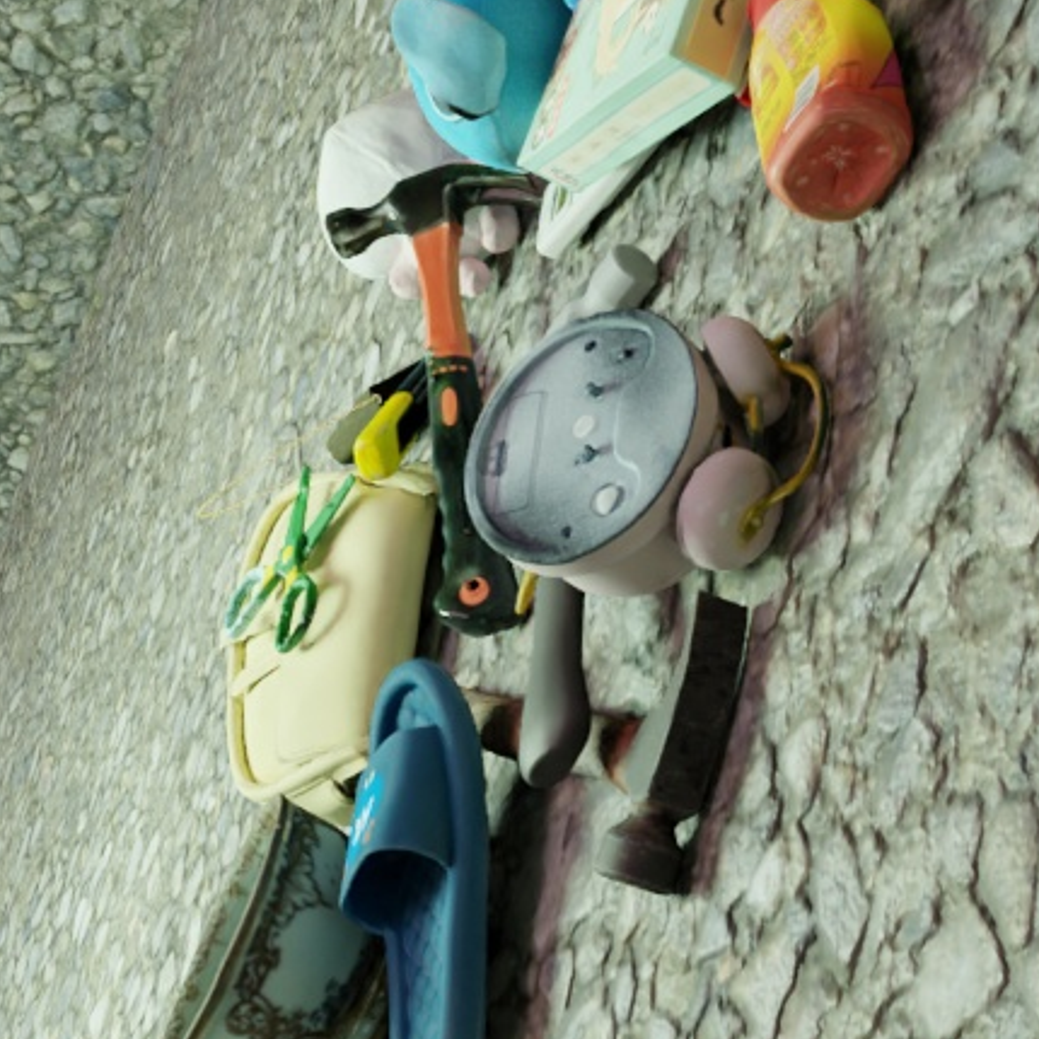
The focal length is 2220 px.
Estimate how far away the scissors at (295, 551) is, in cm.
127.5
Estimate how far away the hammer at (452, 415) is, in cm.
122.5
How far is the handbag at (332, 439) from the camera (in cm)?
135.3
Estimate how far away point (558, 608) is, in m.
1.008
